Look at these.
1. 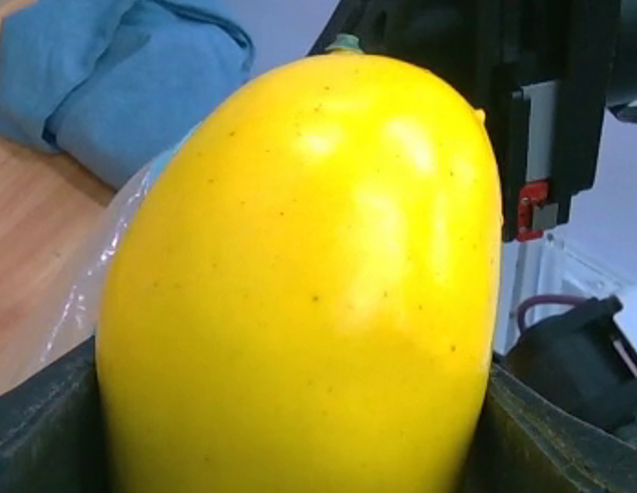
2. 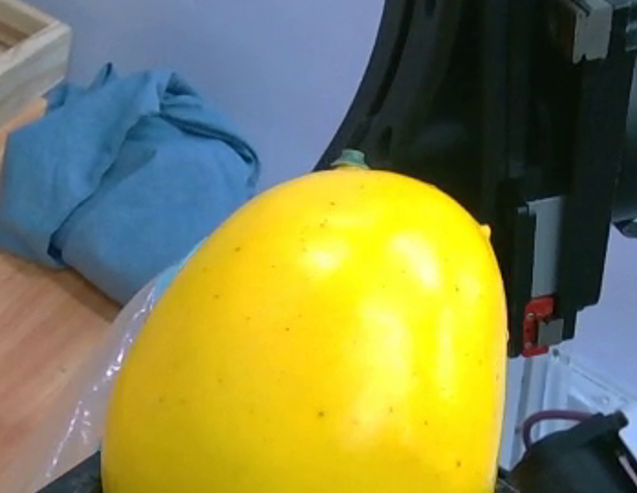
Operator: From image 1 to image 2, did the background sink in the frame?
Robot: yes
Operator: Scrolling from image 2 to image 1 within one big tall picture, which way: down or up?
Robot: down
